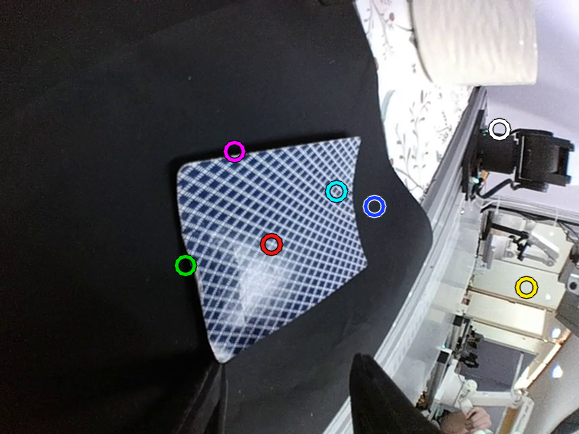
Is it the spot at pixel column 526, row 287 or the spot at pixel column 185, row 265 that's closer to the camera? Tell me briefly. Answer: I'd say the spot at pixel column 185, row 265.
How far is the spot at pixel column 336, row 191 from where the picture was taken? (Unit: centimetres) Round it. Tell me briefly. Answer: It's 12 centimeters away.
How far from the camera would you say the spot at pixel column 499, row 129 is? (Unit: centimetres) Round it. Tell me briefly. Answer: Its depth is about 58 centimeters.
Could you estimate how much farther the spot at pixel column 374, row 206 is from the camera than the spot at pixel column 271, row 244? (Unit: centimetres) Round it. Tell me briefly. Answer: It's 5 centimeters farther away.
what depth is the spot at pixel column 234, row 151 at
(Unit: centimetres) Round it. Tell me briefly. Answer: Depth: 8 centimeters.
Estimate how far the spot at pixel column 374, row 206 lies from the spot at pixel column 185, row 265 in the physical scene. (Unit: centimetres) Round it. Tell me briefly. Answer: The distance is about 10 centimeters.
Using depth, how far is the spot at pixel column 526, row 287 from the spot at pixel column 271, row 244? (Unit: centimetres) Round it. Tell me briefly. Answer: The distance is about 480 centimeters.
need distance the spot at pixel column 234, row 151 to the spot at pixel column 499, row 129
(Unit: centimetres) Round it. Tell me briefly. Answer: 73 centimeters
